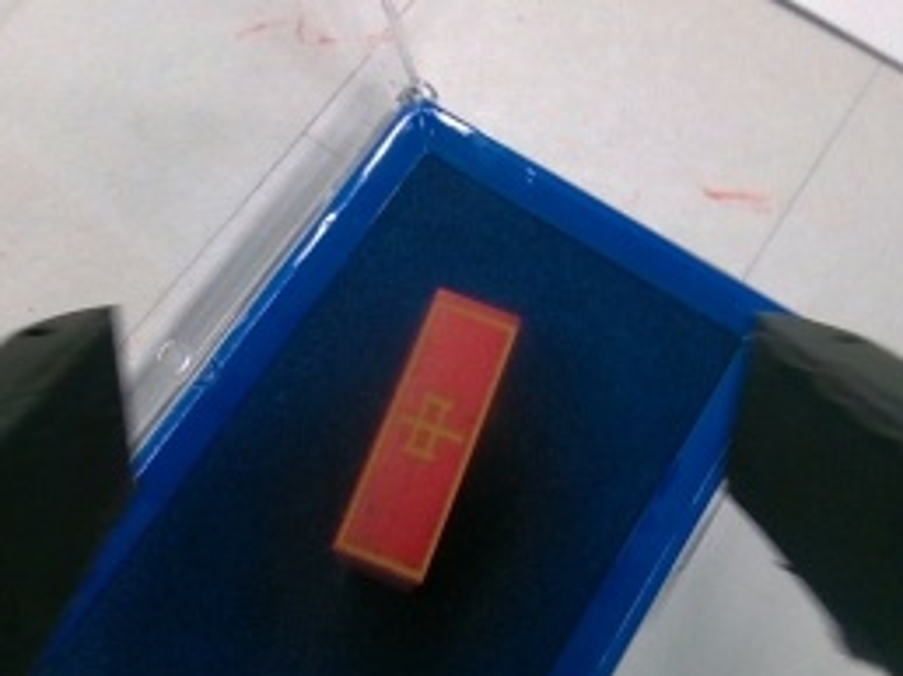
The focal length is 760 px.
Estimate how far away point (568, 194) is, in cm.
13.7
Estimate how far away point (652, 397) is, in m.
0.129
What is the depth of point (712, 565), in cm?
13.7
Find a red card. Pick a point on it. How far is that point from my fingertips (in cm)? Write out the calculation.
Where the fingertips would meet: at (411, 387), depth ≈ 10.8 cm
Red card: at (400, 502), depth ≈ 8.5 cm
Ahead = object depth - fingertip depth = 8.5 - 10.8 = -2.3 cm
Right of the fingertips ≈ -0.2 cm
Down from the fingertips ≈ 1.4 cm
Distance = sqrt(ahead^2 + right^2 + down^2) = sqrt((-2.3)^2 + (-0.2)^2 + 1.4^2) = 2.7 cm
